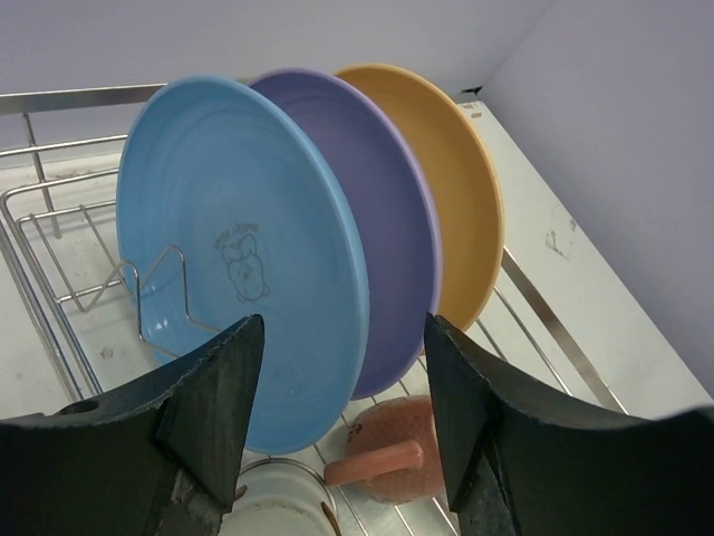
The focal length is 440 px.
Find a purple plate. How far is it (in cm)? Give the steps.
Location: (373, 162)
Edge pixels: (319, 73), (413, 362)
Size in the image = sqrt((413 - 319)^2 + (362 - 73)^2) = 304 px
Actual size ≈ 15.2 cm
Depth = focal length * actual size / size in the image = 440 * 15.2 / 304 = 22.0 cm
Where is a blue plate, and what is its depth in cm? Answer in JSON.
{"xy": [224, 181], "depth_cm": 23.0}
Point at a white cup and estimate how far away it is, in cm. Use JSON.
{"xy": [283, 499], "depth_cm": 18.9}
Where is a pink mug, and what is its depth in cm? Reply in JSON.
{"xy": [393, 458], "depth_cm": 24.4}
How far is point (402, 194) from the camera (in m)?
0.209
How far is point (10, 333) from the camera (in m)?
0.268
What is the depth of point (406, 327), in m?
0.221
